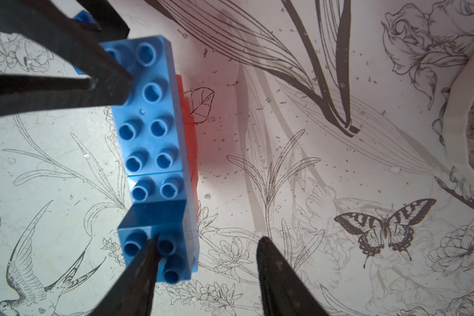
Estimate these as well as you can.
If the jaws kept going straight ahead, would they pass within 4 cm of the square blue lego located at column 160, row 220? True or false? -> true
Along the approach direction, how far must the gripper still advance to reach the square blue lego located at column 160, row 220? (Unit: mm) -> around 6 mm
